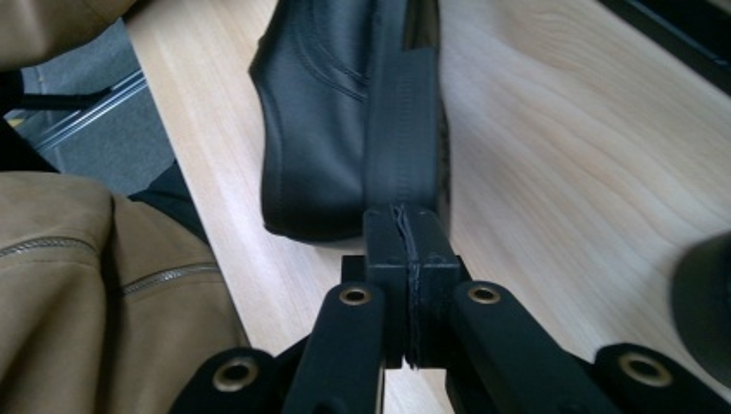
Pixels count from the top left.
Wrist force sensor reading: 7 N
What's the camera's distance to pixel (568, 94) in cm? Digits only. 23.2
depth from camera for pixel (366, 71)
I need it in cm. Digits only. 17.5
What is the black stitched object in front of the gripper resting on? It is resting on a light wood-grain tabletop.
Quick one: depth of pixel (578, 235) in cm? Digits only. 20.6
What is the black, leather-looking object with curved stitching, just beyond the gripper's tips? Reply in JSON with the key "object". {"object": "shoe"}
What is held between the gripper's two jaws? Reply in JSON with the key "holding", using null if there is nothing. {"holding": null}
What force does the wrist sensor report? The wrist sensor reports a force of 7 N.
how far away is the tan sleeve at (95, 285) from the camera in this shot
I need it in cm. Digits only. 22.0
